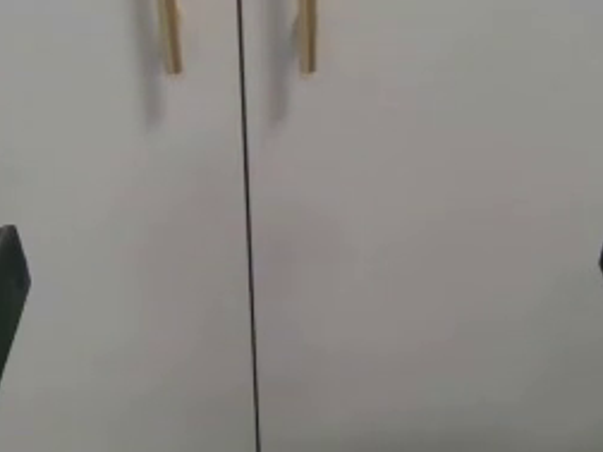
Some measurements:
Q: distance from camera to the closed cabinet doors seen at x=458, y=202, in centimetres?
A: 56.0
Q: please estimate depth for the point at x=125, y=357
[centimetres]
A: 62.9
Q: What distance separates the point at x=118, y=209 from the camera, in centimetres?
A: 54.8
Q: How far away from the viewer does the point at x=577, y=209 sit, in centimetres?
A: 56.8
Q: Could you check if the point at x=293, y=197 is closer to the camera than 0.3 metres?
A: no
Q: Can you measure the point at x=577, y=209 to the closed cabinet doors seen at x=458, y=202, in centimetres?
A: 8.7
